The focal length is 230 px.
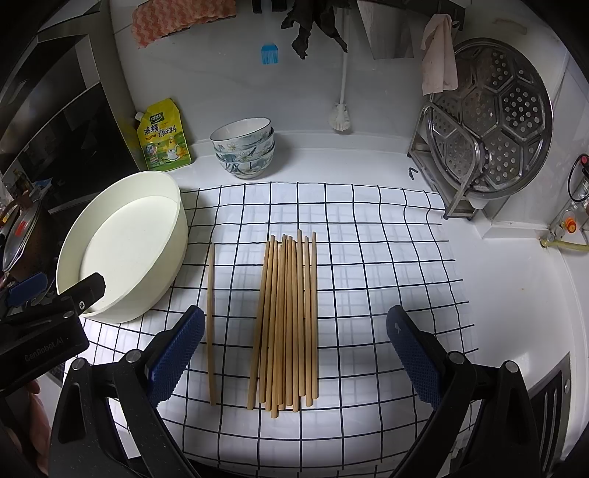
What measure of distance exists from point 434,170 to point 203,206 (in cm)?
50.1

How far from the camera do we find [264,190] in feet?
1.26

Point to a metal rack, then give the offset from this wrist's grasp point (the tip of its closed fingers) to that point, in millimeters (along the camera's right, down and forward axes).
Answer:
[454,202], offset (291, -126, 205)

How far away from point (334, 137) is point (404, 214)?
246 millimetres

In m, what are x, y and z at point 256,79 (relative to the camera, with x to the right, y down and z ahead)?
(-0.082, -0.352, 0.361)

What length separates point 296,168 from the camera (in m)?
0.45

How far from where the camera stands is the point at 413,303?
0.28 meters

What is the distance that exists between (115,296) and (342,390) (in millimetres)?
353

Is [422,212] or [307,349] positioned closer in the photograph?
[307,349]

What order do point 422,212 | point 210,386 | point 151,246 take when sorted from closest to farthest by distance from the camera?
1. point 210,386
2. point 151,246
3. point 422,212

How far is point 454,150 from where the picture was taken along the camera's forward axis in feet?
1.06

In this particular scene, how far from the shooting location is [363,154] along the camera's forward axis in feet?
1.58

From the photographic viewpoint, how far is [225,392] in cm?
22.6

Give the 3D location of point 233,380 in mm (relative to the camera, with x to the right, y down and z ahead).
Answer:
(-76, 158, 236)

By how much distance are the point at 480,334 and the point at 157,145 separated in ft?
2.47

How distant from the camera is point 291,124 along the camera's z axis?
452 millimetres

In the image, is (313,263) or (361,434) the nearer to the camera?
(361,434)

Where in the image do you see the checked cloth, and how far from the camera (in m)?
(387,265), 0.320 m

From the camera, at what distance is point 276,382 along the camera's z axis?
0.23 m

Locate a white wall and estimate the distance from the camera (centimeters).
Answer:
(221,81), 35.5 centimeters

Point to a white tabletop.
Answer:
[508, 316]

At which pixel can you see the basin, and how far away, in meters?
(122, 250), 0.315 meters
